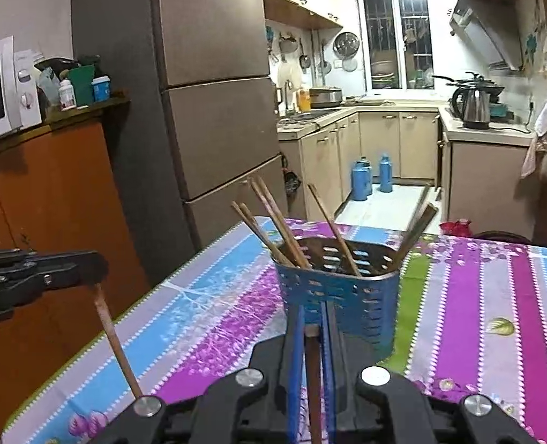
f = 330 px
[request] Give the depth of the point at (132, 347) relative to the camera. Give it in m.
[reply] 0.474 meters
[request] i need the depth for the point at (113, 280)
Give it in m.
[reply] 1.027 meters
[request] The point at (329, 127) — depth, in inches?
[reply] 87.1 inches
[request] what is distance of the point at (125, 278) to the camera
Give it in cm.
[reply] 107.2 centimeters
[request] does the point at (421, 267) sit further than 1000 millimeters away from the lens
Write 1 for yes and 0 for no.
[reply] 0
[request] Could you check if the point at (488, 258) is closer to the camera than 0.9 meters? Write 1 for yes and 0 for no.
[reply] 1
